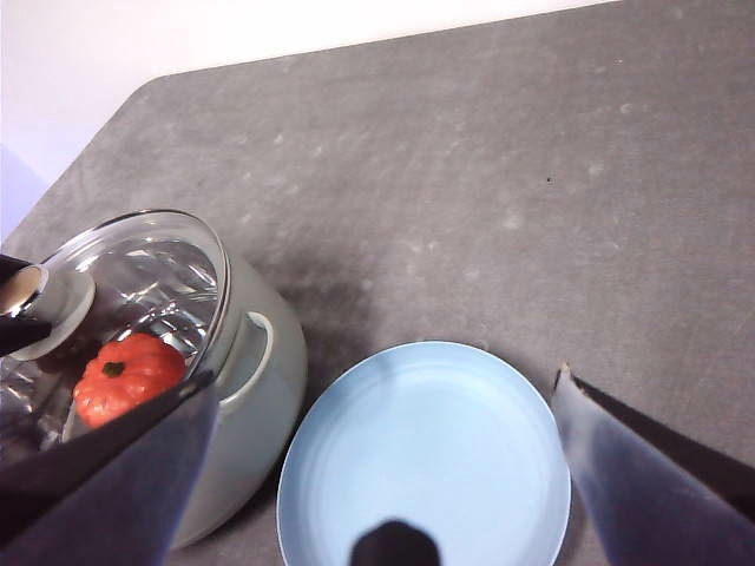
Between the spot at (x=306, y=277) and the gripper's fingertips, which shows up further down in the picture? The gripper's fingertips.
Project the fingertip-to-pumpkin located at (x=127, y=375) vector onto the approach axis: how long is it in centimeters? 22 centimetres.
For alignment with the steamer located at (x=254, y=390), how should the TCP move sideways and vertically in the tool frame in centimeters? Left by 8 centimetres, down by 11 centimetres.
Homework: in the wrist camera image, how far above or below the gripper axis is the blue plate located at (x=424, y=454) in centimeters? Down by 18 centimetres.
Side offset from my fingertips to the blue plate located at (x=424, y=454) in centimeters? Right by 3 centimetres.
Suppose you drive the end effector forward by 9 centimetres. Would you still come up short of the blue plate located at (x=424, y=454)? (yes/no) Yes.
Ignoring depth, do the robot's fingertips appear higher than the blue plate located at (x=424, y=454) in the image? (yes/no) Yes.
